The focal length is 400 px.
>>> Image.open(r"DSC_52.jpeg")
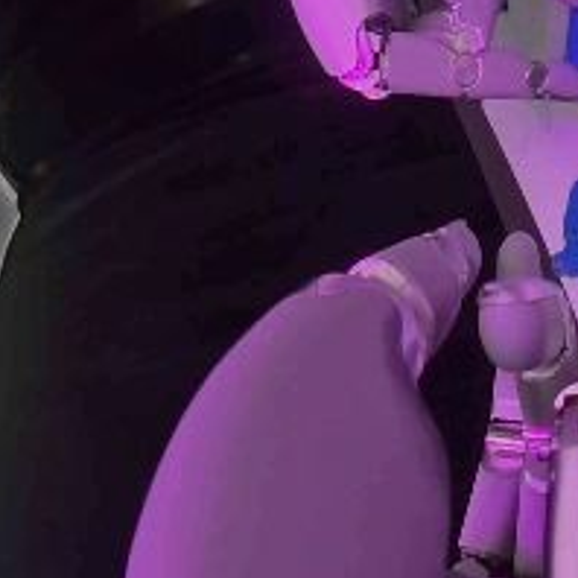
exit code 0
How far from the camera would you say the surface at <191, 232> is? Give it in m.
0.998
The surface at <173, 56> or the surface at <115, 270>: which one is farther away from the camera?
surface at <173, 56>
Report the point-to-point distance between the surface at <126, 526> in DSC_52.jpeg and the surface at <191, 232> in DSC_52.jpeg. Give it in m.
0.551
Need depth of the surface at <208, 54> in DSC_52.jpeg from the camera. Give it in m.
1.439
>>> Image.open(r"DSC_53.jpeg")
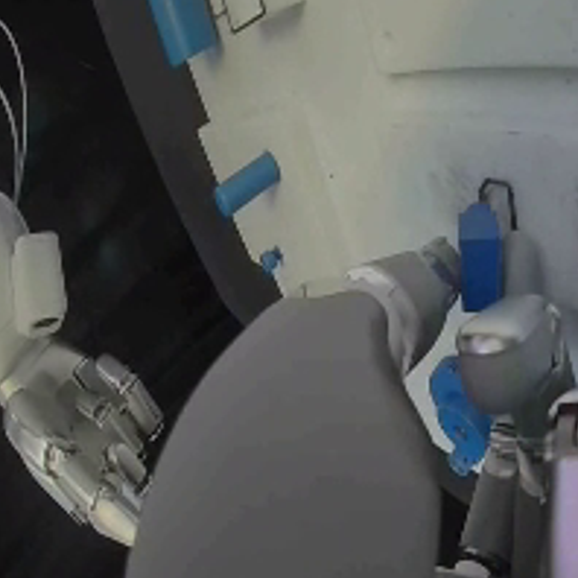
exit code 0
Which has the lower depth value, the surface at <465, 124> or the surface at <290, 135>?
surface at <465, 124>
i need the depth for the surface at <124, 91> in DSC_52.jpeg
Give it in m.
1.477
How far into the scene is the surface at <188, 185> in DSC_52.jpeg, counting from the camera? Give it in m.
1.100
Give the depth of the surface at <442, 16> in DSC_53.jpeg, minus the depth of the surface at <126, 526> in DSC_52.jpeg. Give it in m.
-0.613
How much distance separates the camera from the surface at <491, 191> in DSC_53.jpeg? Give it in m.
0.119
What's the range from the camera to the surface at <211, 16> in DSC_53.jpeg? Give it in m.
0.248
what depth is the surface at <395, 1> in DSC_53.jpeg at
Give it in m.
0.119
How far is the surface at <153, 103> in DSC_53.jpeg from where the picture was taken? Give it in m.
0.531
